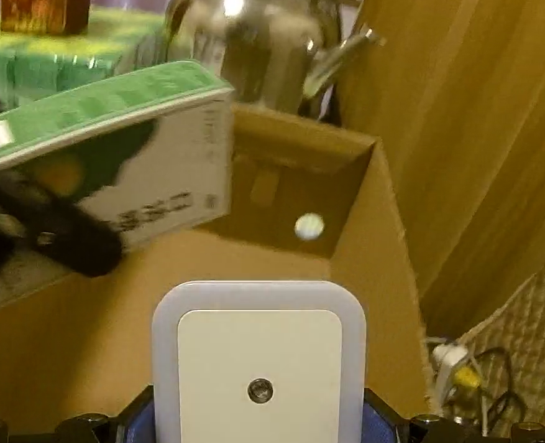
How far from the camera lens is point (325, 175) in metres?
0.38

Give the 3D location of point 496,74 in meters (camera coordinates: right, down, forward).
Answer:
(0.333, -0.230, 0.620)

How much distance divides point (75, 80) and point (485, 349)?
0.77 metres

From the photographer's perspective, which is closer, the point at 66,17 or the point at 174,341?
the point at 174,341

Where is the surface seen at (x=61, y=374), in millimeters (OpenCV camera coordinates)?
(-142, 99, 277)

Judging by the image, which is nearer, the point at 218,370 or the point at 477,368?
the point at 218,370

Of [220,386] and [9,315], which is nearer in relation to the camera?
[220,386]

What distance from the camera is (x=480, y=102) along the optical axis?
2.137 ft

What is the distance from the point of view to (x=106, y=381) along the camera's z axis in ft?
0.93

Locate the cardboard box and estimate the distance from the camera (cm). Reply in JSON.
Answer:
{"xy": [384, 203], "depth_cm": 30.3}

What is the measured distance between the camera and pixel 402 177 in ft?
2.44

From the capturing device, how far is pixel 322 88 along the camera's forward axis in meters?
0.53

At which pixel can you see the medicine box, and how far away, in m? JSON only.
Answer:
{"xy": [135, 153], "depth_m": 0.139}

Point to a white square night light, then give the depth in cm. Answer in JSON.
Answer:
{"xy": [258, 384], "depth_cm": 12.2}

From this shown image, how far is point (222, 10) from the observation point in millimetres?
509

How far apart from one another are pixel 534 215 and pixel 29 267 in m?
0.82

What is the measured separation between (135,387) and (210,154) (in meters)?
0.20

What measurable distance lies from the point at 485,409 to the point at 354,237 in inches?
19.75

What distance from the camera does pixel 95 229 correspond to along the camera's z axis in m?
0.14

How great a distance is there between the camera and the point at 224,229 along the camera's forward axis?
1.378ft
